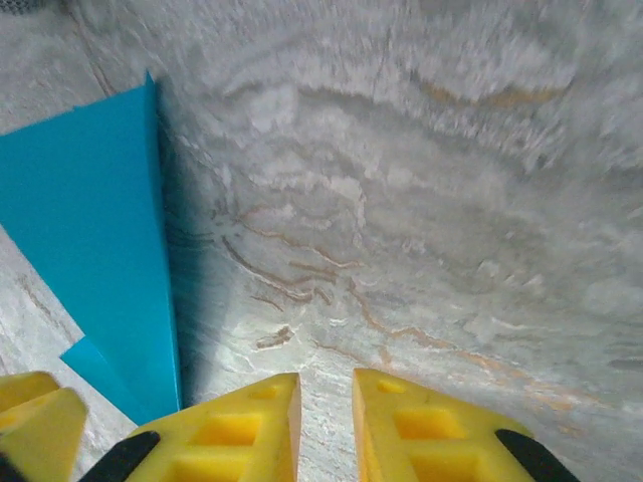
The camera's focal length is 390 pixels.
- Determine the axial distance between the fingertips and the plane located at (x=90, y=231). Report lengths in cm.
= 9.1
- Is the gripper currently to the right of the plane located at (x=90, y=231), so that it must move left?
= Yes
